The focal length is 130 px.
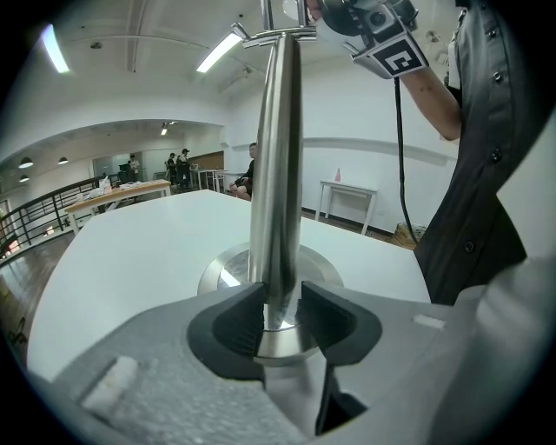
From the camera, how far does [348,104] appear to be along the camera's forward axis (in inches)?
63.22

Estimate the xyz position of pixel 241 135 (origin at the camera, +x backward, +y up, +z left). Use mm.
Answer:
(-3154, 2263, 1053)

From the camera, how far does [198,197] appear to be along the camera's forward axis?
52.5 centimetres

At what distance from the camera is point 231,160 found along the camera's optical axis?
12.329 ft

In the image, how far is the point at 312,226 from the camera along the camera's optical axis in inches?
12.05

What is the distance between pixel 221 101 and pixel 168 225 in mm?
4495

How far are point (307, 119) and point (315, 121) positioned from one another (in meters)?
0.17

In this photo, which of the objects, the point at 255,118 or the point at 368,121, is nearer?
the point at 368,121

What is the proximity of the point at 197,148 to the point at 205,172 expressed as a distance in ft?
5.49

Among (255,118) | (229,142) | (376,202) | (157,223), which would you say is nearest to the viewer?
(157,223)

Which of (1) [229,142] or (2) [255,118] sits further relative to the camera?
(1) [229,142]

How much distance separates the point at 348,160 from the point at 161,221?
253.3 cm

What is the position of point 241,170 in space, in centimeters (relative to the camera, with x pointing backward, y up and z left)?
(-368.2, 140.4, 114.5)

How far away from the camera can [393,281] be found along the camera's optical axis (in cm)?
14.7

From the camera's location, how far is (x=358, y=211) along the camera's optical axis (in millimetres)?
2225

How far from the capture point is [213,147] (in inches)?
162.00

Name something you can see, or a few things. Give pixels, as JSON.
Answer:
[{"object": "pole", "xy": [276, 173]}]

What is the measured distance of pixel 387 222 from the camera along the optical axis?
1.92 metres
